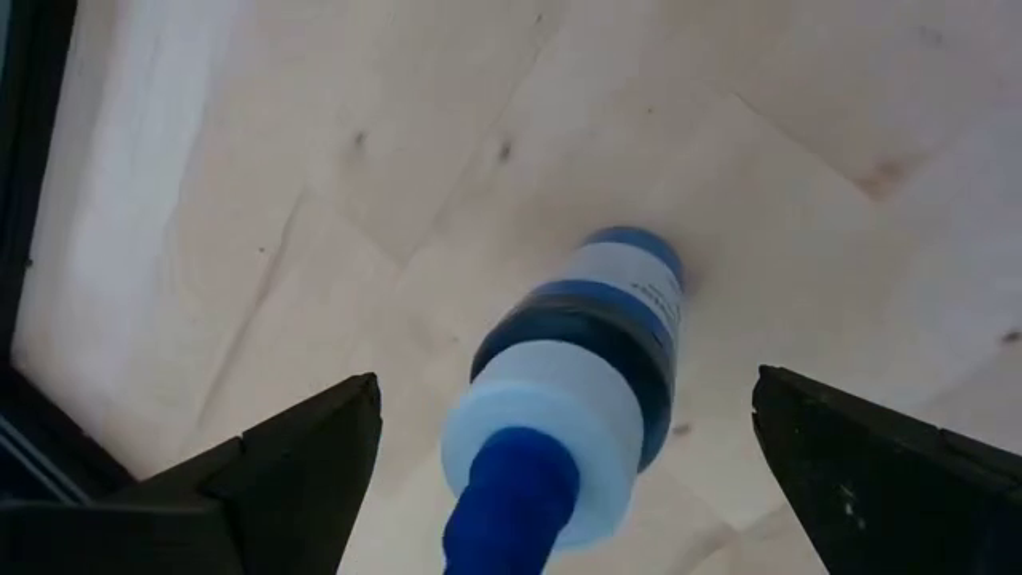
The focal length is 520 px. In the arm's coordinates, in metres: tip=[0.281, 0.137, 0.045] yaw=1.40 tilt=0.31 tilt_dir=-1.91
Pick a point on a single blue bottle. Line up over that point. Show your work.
Single blue bottle: pixel (577, 392)
Spot straight below the gripper: (563, 383)
Error right in the image ≈ 0.008 m
Error up in the image ≈ 0.013 m
Image right, in the arm's axes = (cos(yaw), sin(yaw)) = (cos(1.40), sin(1.40)) = (0.170, 0.985)
Image up, in the arm's axes = (-sin(yaw), cos(yaw)) = (-0.985, 0.170)
Move = error right × image right + error up × image up = 0.008 × (0.170, 0.985) + 0.013 × (-0.985, 0.170) = (-0.011, 0.010) m
Goal = tip + move = (0.281, 0.137) + (-0.011, 0.010) = (0.270, 0.147) m
Length of the move = √((-0.011)² + 0.010²) = 0.015 m
Already lined up (within 0.02 m)? 0.015 < 0.02, so yes
